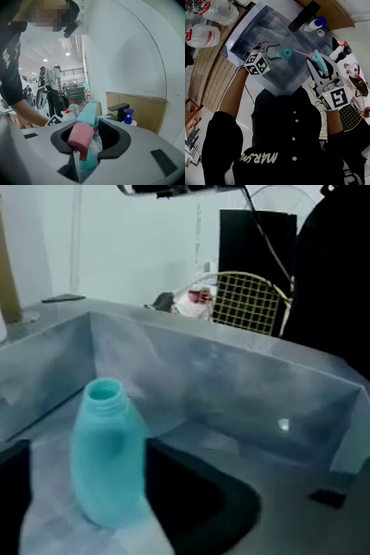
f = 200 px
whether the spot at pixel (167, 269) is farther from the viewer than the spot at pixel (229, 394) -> yes
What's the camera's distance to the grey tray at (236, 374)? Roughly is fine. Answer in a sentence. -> Its depth is about 252 mm.
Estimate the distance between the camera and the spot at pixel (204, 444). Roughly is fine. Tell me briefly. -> About 288 mm.
